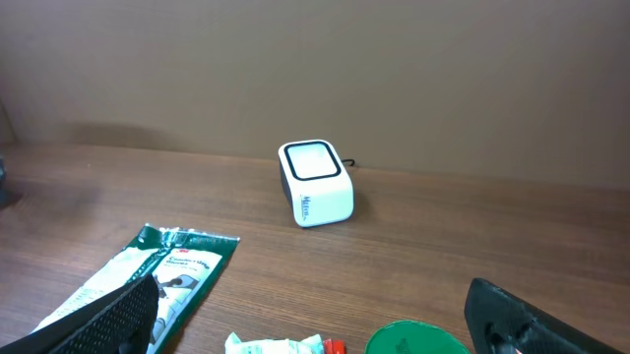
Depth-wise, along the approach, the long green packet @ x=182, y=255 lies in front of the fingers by 231 mm.
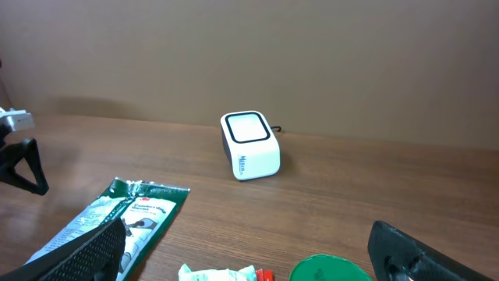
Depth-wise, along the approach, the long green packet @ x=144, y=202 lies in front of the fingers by 230 mm.
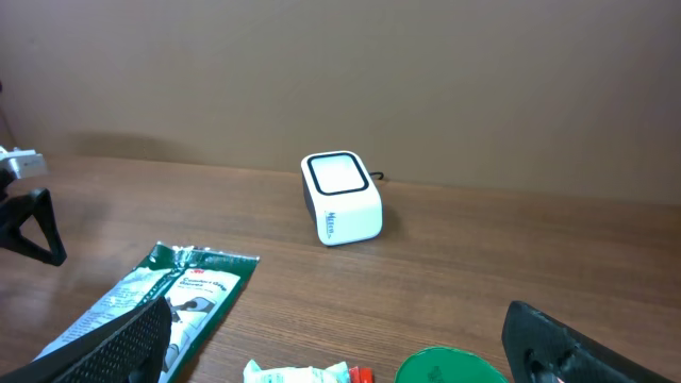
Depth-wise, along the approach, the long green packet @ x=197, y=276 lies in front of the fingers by 230 mm.
